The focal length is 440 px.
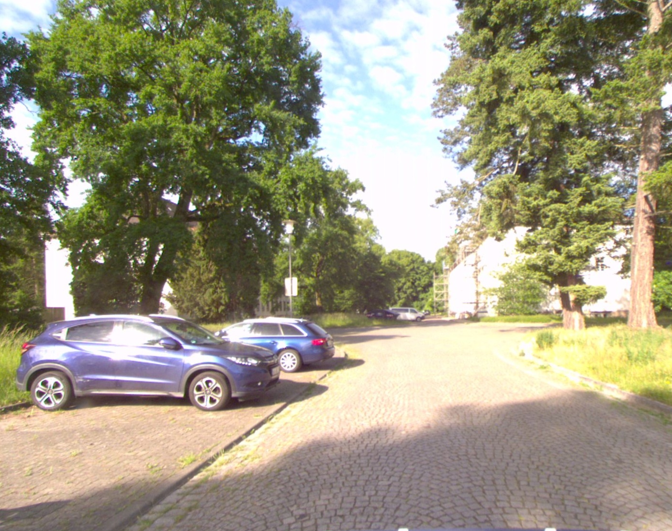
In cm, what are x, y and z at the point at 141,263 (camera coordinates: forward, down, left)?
(2597, 2, 1024)

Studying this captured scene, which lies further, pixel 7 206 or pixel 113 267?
pixel 113 267

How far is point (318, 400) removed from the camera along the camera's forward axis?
8.71m

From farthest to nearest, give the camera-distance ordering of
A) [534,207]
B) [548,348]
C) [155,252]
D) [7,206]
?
[155,252], [7,206], [534,207], [548,348]

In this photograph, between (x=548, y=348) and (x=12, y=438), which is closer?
(x=12, y=438)

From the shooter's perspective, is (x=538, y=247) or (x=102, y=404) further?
(x=538, y=247)

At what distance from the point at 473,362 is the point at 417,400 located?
6.24 m

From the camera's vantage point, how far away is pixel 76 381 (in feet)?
25.1

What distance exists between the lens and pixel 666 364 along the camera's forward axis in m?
8.60

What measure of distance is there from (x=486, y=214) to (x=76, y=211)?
26.1 metres

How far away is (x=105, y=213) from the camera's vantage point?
30980 millimetres

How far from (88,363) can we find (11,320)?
964 inches

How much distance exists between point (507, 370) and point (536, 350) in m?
2.83

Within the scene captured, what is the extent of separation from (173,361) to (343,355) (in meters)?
9.67

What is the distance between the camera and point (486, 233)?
78.2 ft

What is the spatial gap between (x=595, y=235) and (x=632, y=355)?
9.56 metres

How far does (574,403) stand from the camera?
275 inches

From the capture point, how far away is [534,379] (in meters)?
9.64

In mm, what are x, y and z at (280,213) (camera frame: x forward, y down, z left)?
(31350, -3428, 3429)

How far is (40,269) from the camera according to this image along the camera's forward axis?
63435mm

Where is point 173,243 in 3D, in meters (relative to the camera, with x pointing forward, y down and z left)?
(25.64, -1.03, 8.51)

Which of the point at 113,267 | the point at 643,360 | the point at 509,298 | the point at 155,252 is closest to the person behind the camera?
the point at 643,360

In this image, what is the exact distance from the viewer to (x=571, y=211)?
16.5m
